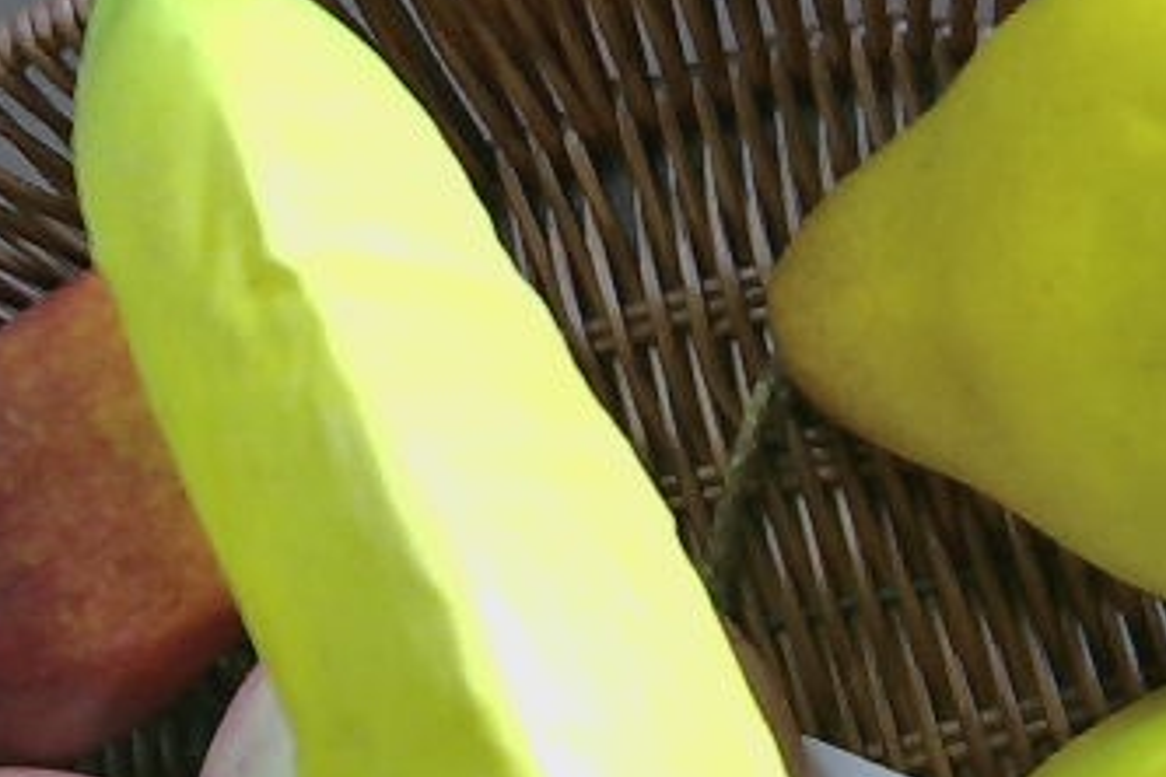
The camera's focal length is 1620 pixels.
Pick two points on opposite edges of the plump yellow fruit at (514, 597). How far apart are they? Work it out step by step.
Real span ≈ 3.2 cm
Opposite edges: (274, 674), (677, 545)
Span in the image = √((677 − 274)² + (674 − 545)²) = 423 px
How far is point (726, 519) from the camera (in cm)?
23.8
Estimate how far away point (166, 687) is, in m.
0.224
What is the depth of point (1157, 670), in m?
0.223
